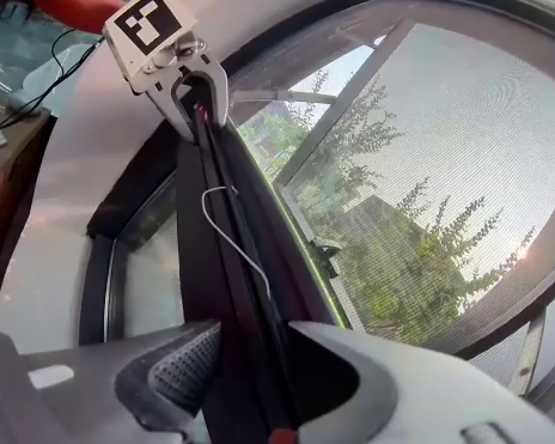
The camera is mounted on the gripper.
Prompt: Please report the distance between the lens and the spot at x=104, y=150.
A: 36.3 cm
B: 16.6 cm
Response: A: 36.3 cm

Prompt: Checking: how far is the spot at x=123, y=273 from the spot at x=104, y=150?
A: 47.9 cm
B: 98.5 cm
Response: A: 47.9 cm

Prompt: How far is the spot at x=236, y=289 away from the spot at x=101, y=198?
A: 66.7 cm
B: 38.0 cm
Response: A: 66.7 cm

Prompt: Depth of the spot at x=236, y=233 from the viewer?
A: 19.6 cm
B: 8.1 cm
C: 30.5 cm
D: 12.6 cm
Response: D: 12.6 cm

